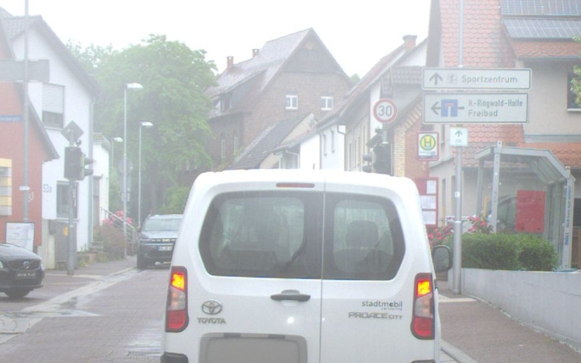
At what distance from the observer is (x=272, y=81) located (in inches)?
478

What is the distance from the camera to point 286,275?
40.4 feet

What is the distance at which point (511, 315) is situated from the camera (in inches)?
1063

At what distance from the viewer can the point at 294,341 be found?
12276 mm

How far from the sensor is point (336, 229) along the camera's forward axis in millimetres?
12247

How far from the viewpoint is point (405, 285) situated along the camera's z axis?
12.3 m

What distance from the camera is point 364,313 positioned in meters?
12.3
